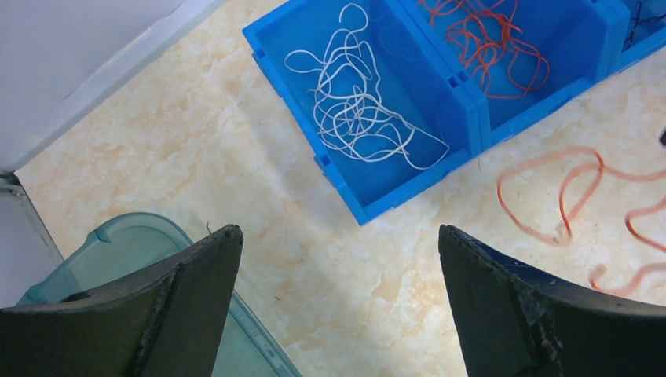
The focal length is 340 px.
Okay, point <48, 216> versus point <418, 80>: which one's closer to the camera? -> point <418, 80>
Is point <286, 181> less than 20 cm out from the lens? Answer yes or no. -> No.
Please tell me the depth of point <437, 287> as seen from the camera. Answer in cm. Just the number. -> 39.7
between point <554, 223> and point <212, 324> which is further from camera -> point <554, 223>
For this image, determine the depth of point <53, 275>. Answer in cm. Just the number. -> 37.5
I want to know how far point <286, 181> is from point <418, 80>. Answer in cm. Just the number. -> 20.3
